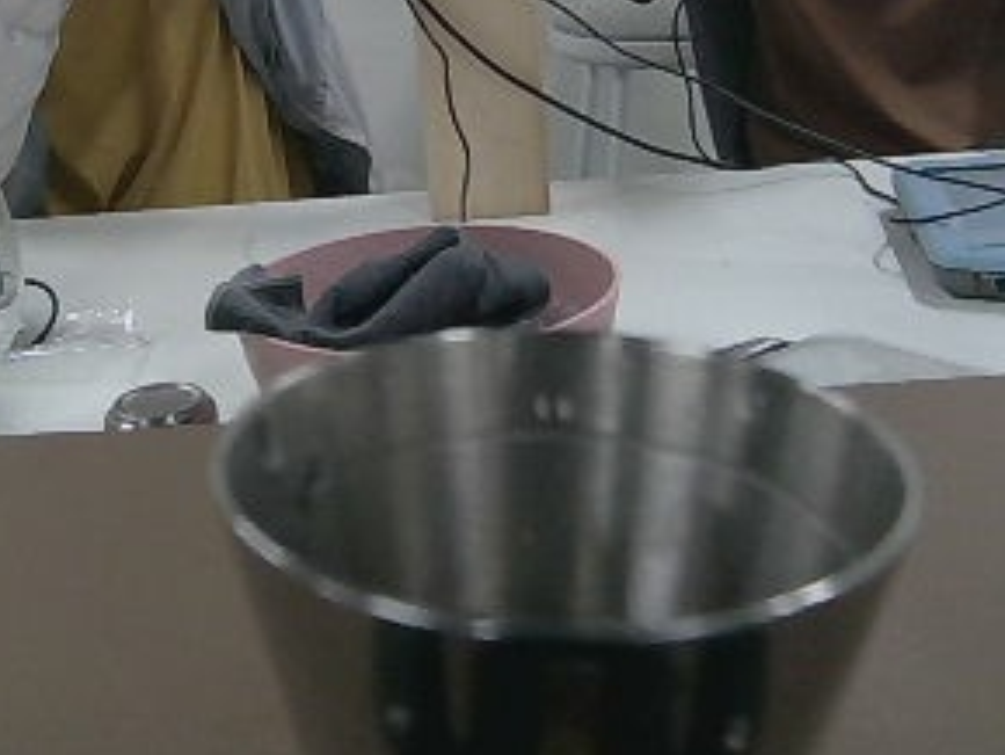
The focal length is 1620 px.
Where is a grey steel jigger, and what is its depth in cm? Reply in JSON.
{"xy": [551, 753], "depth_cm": 18.1}
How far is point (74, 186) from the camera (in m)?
1.415
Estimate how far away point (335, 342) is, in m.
0.746
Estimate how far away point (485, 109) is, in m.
1.209
